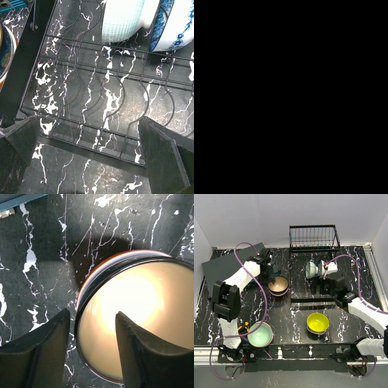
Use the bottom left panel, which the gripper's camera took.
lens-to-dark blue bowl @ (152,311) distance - 18 cm
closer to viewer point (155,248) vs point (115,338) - point (115,338)
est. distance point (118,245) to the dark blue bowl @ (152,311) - 8 cm
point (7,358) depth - 4 cm
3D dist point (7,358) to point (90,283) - 10 cm
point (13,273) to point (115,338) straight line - 13 cm
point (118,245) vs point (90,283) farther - point (118,245)
